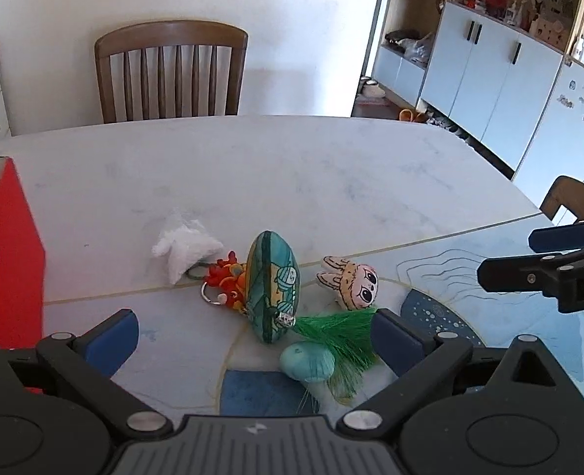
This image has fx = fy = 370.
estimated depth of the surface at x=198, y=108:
43.4 in
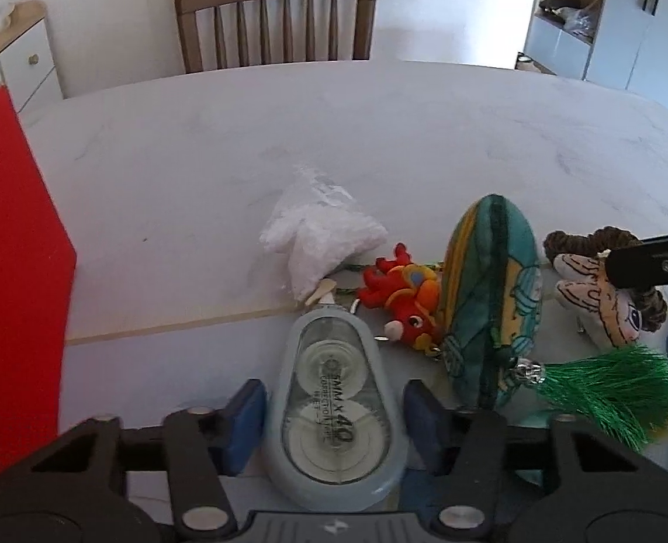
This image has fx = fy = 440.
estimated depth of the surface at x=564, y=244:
7.8 in
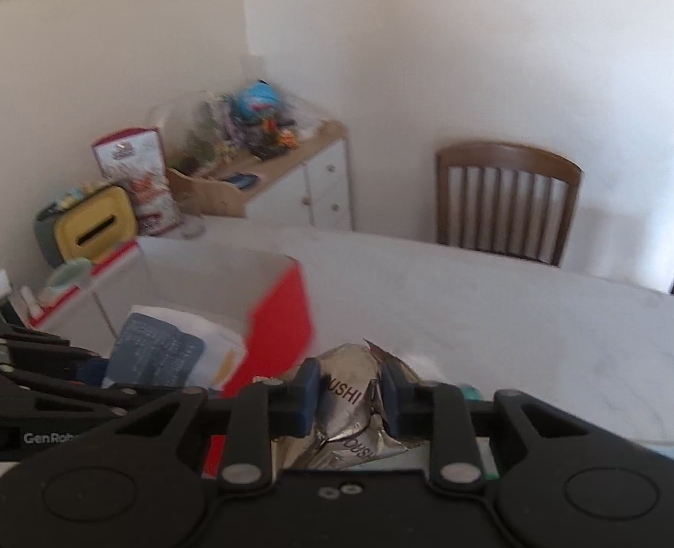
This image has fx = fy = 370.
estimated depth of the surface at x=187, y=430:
2.8 in
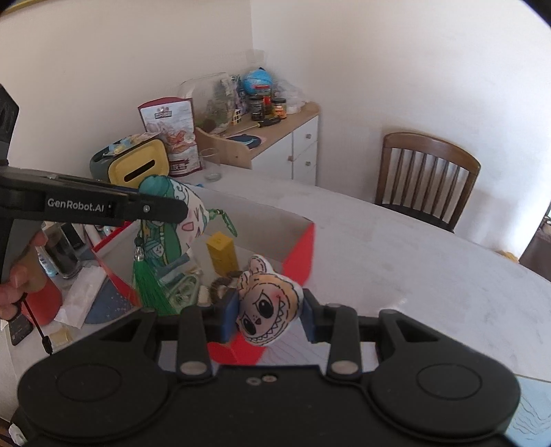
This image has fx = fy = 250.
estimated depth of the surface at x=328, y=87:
39.5 in
